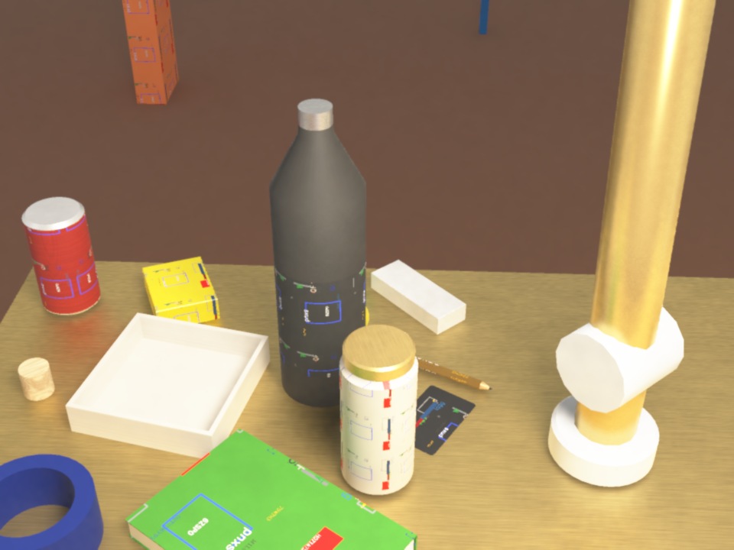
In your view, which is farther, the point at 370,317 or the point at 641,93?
the point at 370,317

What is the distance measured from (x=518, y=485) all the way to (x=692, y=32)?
0.432 metres

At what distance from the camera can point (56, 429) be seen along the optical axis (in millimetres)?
936

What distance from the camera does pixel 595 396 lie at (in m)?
0.829

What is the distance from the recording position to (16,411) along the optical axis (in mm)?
957

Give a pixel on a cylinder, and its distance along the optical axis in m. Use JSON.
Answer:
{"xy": [36, 379], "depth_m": 0.954}

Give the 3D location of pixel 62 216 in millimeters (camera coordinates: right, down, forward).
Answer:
(-329, -63, 1029)

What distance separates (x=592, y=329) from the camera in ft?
2.678

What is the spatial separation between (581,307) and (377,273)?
9.44 inches

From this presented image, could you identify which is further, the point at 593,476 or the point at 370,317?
the point at 370,317

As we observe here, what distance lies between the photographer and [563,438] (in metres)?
0.881

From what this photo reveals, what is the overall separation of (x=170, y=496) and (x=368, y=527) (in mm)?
178

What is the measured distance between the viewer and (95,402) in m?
0.963

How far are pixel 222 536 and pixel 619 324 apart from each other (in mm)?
378

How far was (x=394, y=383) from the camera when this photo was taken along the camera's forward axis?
0.791 m

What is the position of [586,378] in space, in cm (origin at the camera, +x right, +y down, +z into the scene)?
(19.2, 9.0, 83.0)

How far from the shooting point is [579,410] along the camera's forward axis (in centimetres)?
87.9

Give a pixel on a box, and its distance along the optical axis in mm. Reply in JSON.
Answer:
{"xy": [181, 291], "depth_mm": 1076}

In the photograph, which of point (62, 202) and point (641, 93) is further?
point (62, 202)
